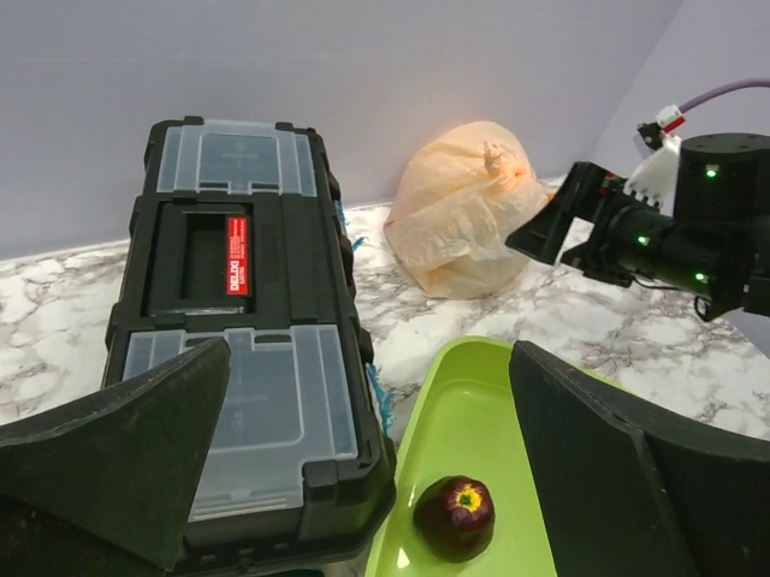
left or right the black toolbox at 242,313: left
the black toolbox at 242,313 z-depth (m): 0.346
